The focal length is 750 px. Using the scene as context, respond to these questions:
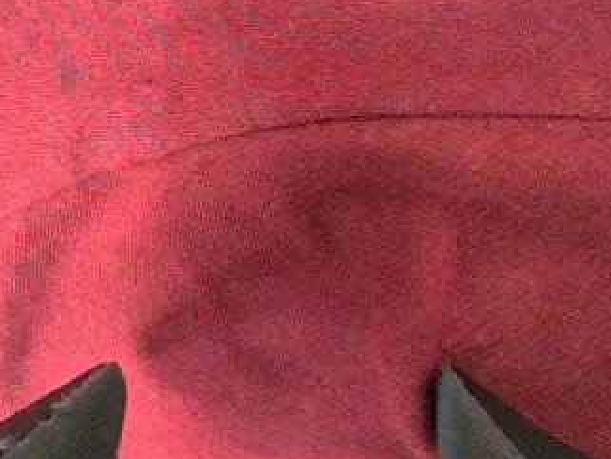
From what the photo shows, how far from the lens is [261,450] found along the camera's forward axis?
0.161 metres

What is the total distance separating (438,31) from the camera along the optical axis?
0.366ft

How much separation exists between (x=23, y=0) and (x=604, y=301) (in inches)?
4.28

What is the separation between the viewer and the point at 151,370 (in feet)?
0.505

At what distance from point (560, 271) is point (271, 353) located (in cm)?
5.6

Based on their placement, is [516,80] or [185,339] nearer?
[516,80]

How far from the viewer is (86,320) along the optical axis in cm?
15.1

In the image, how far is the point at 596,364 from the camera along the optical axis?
0.450ft

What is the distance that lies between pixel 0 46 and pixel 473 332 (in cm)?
9.6

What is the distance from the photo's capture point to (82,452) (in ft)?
0.397

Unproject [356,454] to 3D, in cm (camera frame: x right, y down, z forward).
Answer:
(1.1, 4.8, 15.6)

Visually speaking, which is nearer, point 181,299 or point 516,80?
point 516,80

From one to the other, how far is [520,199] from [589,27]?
0.028 metres

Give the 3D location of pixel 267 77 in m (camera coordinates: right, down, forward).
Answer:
(-0.006, -0.024, 0.119)

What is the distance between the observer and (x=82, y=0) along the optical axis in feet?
0.390

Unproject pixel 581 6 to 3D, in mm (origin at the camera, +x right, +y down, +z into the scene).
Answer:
(39, -31, 107)

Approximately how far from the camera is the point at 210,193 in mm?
131

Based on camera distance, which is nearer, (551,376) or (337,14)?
(337,14)

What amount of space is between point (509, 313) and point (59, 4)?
9.2cm

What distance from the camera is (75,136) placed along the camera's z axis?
0.428 ft
